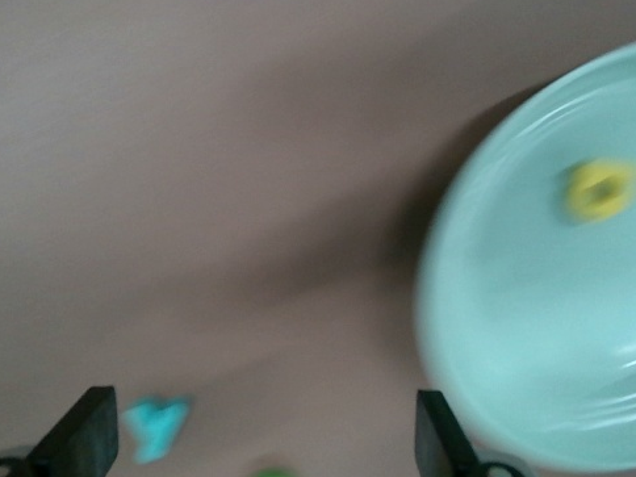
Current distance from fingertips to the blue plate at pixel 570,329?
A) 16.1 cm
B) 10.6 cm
A
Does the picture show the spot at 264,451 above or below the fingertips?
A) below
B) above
A
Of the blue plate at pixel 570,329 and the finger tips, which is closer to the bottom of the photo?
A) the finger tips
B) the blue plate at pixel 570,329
A
